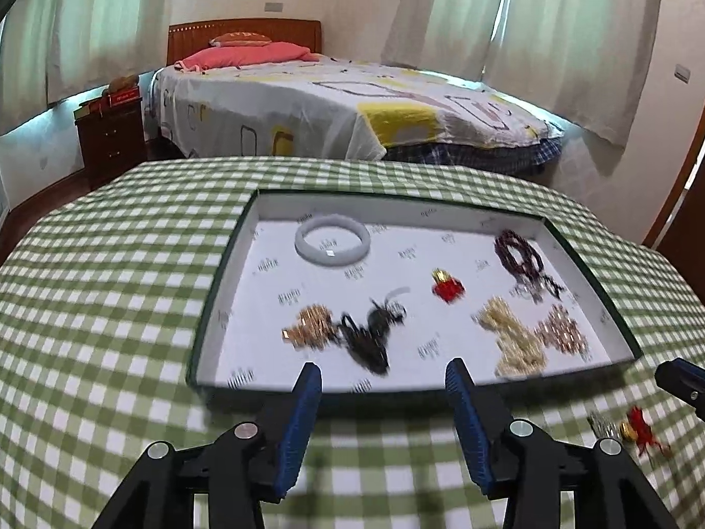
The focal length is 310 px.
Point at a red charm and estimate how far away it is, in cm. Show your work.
Location: (448, 287)
Opposite edges: (432, 276), (460, 297)
Span in the image = √((460 − 432)² + (297 − 276)²) = 35 px
True span ≈ 3.1 cm
Distance = focal length × true span / span in the image = 310 × 3.1 / 35 = 27.5 cm
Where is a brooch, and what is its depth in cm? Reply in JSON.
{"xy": [562, 330], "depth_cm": 23.9}
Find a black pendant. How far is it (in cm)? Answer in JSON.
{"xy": [373, 330], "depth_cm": 20.4}
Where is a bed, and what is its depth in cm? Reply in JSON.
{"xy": [329, 103], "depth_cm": 51.8}
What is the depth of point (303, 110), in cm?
56.2
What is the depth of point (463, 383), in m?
0.103
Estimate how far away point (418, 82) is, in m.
1.162
